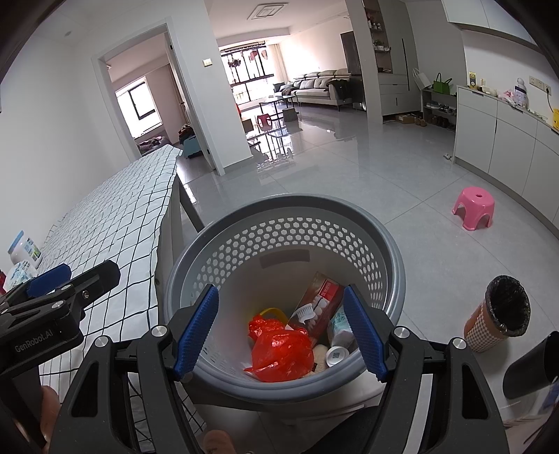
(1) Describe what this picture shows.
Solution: A two-fingered gripper with blue tips is held over a round grey basket of assorted items, in a home with a tiled floor, white cabinets and a sofa in the background.
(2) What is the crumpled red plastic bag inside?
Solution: The crumpled red plastic bag is inside the big round grey basket.
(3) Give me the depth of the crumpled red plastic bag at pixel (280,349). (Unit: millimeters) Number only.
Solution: 264
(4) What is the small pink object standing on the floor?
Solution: It is a small plastic stool.
